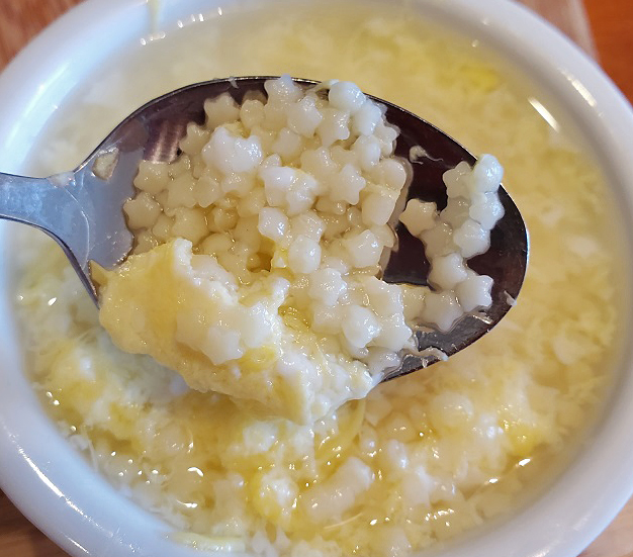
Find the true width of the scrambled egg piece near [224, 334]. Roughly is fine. I'd estimate 0.02 m.
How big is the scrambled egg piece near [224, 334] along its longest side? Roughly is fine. I'd say 0.04 m.
